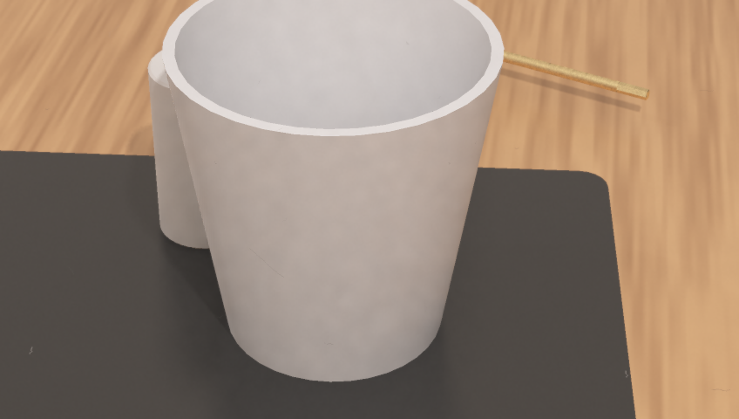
Question: How far from the camera would you say the spot at 362,95 is?
Answer: 44.8 cm.

Question: Which of the spot at 172,127 and the cup at 333,203 is at the greater distance from the camera?
Answer: The spot at 172,127.

Question: How far off is the spot at 169,231 from whoever took this picture?
Answer: 47.3 cm.

Question: the depth at the spot at 269,312?
Answer: 41.4 cm.

Question: Distance of the spot at 311,332 from the lens?
Answer: 41.3 cm.

Question: In this picture, how far from the camera is the spot at 464,23?
Answer: 42.0 cm.

Question: camera to the spot at 360,93 distance pls
Answer: 44.8 cm.

Question: Distance from the cup at 333,203 to the spot at 311,332?
Answer: 4.5 cm.

